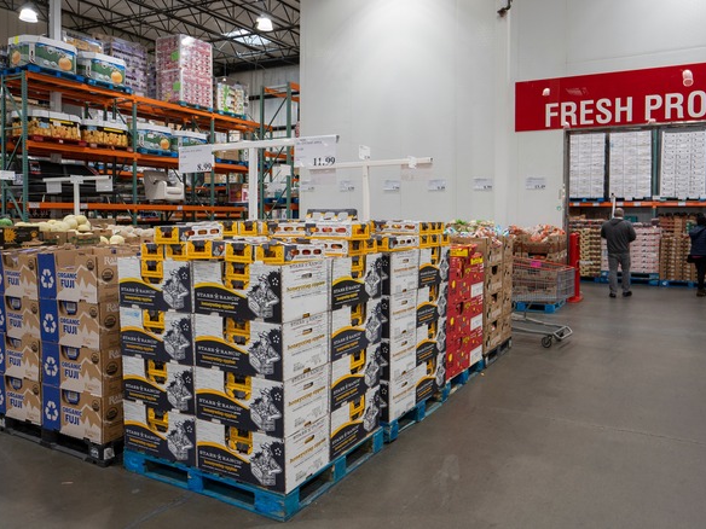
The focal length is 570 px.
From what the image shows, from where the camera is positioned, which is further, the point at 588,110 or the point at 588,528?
the point at 588,110

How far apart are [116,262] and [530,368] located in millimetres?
4062

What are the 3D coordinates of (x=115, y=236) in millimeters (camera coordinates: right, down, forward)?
(-2779, -334, 6909)

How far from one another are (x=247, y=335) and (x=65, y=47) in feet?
30.5

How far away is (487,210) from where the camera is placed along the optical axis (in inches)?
417

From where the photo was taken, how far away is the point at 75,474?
3.63m

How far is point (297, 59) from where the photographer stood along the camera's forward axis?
2677 centimetres

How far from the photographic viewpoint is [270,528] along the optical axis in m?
2.91

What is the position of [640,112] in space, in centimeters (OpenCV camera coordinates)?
(539, -285, 1043)

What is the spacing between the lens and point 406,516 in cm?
299

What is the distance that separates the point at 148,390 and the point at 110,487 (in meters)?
0.58

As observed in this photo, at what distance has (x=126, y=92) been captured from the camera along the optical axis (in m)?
11.4

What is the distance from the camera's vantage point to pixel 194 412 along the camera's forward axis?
329 centimetres

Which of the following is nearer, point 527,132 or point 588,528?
point 588,528

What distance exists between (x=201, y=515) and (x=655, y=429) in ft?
10.6

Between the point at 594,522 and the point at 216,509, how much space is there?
1985mm

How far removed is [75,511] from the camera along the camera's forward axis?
10.3 feet

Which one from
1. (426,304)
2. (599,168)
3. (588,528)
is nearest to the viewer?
(588,528)

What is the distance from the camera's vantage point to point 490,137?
34.4 feet

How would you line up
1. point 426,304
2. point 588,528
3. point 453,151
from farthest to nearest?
point 453,151 > point 426,304 > point 588,528

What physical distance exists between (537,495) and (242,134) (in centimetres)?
1822

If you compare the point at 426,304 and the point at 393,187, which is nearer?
the point at 426,304

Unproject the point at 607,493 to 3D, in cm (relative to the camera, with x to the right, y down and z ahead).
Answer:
(145, 130, 318)
